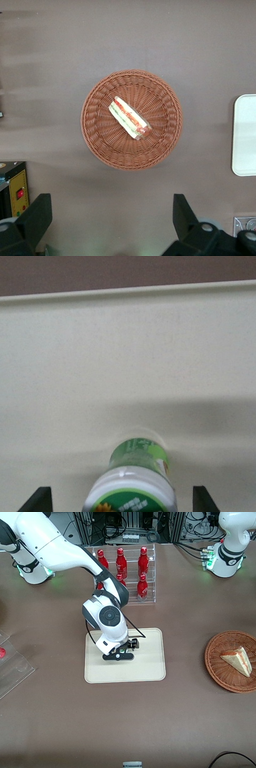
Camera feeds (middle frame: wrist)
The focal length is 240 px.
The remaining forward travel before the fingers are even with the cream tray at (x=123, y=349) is 5.6 cm.
